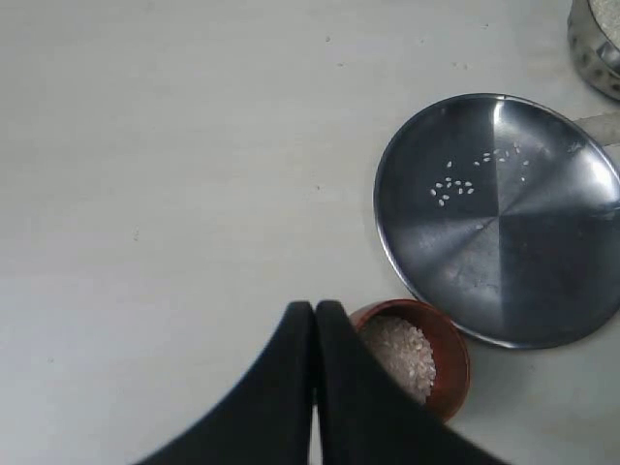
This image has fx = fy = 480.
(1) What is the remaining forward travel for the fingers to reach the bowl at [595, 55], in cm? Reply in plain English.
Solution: Approx. 30 cm.
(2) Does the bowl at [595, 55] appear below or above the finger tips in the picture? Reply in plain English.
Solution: The bowl at [595, 55] appears above the finger tips in the picture.
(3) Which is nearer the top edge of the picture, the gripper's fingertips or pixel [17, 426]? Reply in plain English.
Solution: The gripper's fingertips are closer to the top edge than pixel [17, 426].
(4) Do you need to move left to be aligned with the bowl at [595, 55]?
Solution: no
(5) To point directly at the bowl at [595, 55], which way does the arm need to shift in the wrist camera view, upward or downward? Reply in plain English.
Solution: Up from the camera's view.
